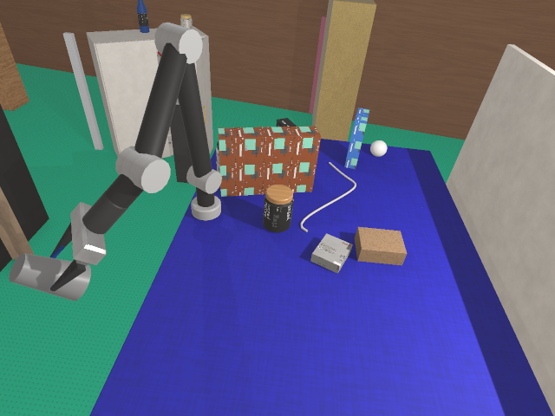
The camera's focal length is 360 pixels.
| the jar near x=277, y=208 → the box near x=356, y=138 length | 422 mm |
| closest to lens, the cup near x=48, y=276 or the point at x=510, y=336 | The cup near x=48, y=276 |
| the box near x=356, y=138 or the jar near x=277, y=208 farther away | The box |
| depth at the point at x=391, y=289 | 816 mm |
